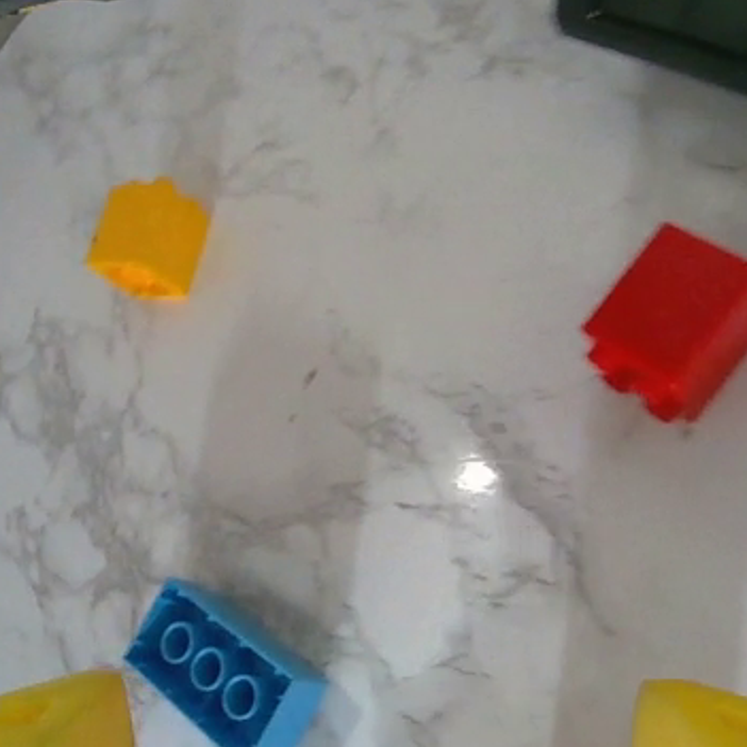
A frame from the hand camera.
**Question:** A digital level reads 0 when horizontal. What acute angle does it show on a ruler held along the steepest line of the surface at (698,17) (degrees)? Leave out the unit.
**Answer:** 49

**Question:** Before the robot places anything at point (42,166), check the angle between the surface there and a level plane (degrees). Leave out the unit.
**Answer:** 0

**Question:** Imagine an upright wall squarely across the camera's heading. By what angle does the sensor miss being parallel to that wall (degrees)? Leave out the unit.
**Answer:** 53

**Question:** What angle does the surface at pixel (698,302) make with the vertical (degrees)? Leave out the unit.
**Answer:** 89

